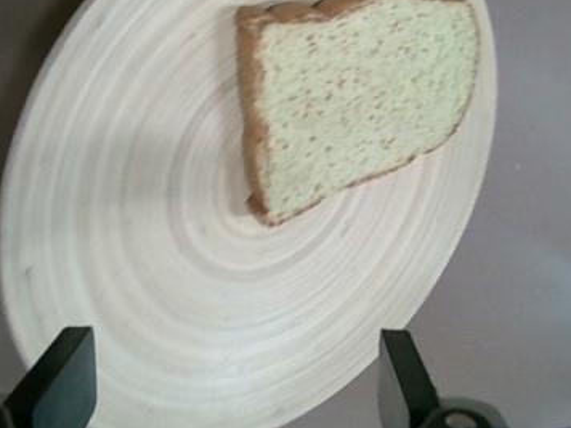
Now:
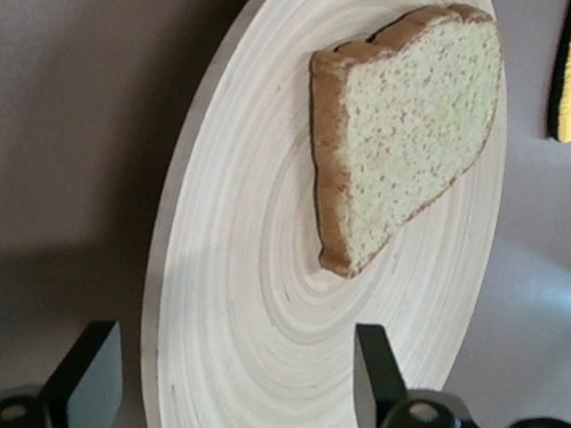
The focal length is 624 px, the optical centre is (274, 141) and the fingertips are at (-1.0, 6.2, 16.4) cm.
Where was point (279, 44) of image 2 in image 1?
out of view
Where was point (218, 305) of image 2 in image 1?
[109, 217]
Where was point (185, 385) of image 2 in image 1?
[48, 273]
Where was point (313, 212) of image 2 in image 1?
[241, 160]
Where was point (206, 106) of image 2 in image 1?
[68, 34]
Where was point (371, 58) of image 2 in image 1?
[294, 19]
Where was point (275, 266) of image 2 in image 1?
[188, 200]
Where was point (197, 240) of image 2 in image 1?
[74, 153]
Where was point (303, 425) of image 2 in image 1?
[204, 349]
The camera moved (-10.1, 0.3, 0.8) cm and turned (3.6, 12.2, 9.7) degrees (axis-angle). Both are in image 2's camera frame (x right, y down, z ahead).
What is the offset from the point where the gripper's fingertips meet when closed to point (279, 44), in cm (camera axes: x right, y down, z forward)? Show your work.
Same point in image 1: out of view, so can't triangulate
Depth ≈ 23.8 cm
Right of the camera = (x - centre x) · depth / focal length = (279 - 274) · 23.8 / 624 = 0.2 cm
Down from the camera = (y - centre y) · depth / focal length = (44 - 141) · 23.8 / 624 = -3.7 cm
Offset = (right, down, depth) - fingertips = (0.2, -3.7, 23.8) - (-1.0, 6.2, 16.4) = (1.2, -9.9, 7.4) cm
Between the fingers? no
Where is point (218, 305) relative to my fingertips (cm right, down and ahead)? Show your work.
Same point in image 1: (109, 217)
Lens distortion: small
With the camera's turn undone = (109, 217) rotated by (-3.6, -12.2, -9.7) degrees = (-26, 306)
Shift in x = -26 - 218 = -244 px
Pixels from centre = -26 - 274 = -300 px
Depth = (focal length · move right - pixels from centre · move ahead) / shift = (624 · (-10.1) - (-300) · 0.8) / (-244) = (-6302.4 - (-240)) / (-244) = -6062.4 / (-244) = 24.8 cm
Right of the camera = (x - centre x) · depth / focal length = (218 - 274) · 24.8 / 624 = -2.2 cm
Down from the camera = (y - centre y) · depth / focal length = (305 - 141) · 24.8 / 624 = 6.5 cm
Offset = (right, down, depth) - fingertips = (-2.2, 6.5, 24.8) - (-1.0, 6.2, 16.4) = (-1.2, 0.3, 8.4) cm
Between the fingers? no
